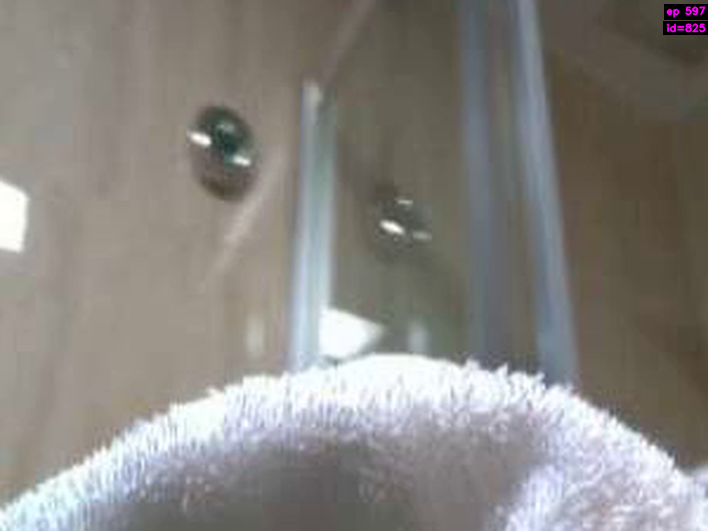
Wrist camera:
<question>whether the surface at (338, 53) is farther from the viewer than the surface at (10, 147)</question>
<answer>Yes</answer>
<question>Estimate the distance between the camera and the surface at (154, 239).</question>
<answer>1.000 meters</answer>
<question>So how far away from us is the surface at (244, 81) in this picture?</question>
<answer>1.162 meters</answer>
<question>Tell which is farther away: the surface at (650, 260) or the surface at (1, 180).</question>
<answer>The surface at (650, 260)</answer>
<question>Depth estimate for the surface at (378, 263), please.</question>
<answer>1.003 meters</answer>
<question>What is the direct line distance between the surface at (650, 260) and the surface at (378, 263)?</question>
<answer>0.676 meters</answer>
